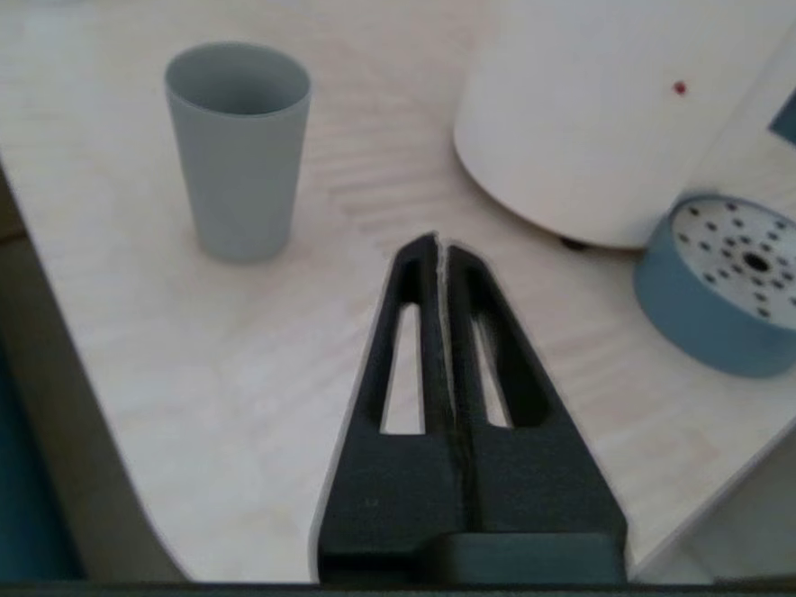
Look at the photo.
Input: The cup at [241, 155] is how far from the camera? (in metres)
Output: 0.311
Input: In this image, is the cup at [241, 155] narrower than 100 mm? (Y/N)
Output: Y
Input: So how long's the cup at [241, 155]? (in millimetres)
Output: 129
